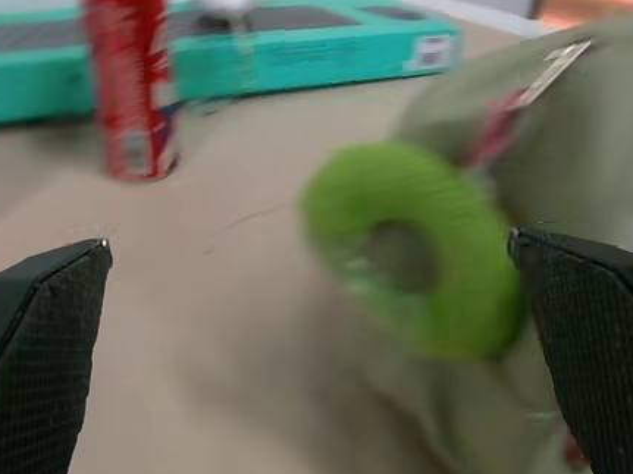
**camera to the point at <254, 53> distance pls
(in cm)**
That's 48.9 cm.

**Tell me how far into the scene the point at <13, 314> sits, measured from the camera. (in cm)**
I'd say 6.7 cm.

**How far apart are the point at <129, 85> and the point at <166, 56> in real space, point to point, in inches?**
1.2 in or so.

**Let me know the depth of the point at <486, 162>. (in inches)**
Looks like 6.1 in.

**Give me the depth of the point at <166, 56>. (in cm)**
The depth is 36.0 cm.

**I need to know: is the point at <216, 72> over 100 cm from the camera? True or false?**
false

